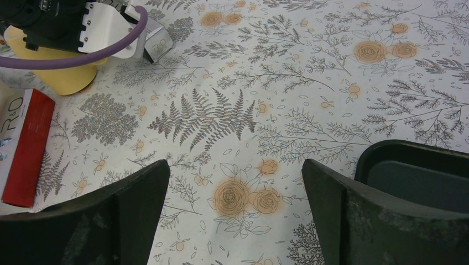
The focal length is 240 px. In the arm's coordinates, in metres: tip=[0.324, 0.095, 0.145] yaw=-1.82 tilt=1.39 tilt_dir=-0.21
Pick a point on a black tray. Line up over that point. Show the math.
Black tray: pixel (416, 171)
Going straight down, the gripper lands at: (263, 209)
Offset right in the image ~ 0.160 m
Offset up in the image ~ 0.028 m
Image right, in the arm's axes = (cos(yaw), sin(yaw)) = (cos(-1.82), sin(-1.82)) = (-0.247, -0.969)
Image up, in the arm's axes = (-sin(yaw), cos(yaw)) = (0.969, -0.247)
Move = offset right * image right + offset up * image up = 0.160 * (-0.247, -0.969) + 0.028 * (0.969, -0.247) = (-0.012, -0.162) m
Goal = tip + move = (0.324, 0.095) + (-0.012, -0.162) = (0.312, -0.067) m
Length of the move = sqrt((-0.012)**2 + (-0.162)**2) = 0.162 m
Lined up already (within 0.02 m)? 0.162 >= 0.02, so no
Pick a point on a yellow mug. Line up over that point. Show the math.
Yellow mug: pixel (67, 80)
Going straight down, the gripper lands at: (263, 209)
Offset right in the image ~ -0.305 m
Offset up in the image ~ 0.212 m
Image right, in the arm's axes = (cos(yaw), sin(yaw)) = (cos(-1.82), sin(-1.82)) = (-0.247, -0.969)
Image up, in the arm's axes = (-sin(yaw), cos(yaw)) = (0.969, -0.247)
Move = offset right * image right + offset up * image up = -0.305 * (-0.247, -0.969) + 0.212 * (0.969, -0.247) = (0.281, 0.243) m
Goal = tip + move = (0.324, 0.095) + (0.281, 0.243) = (0.605, 0.338) m
Length of the move = sqrt(0.281**2 + 0.243**2) = 0.371 m
Lined up already (within 0.02 m)? 0.371 >= 0.02, so no
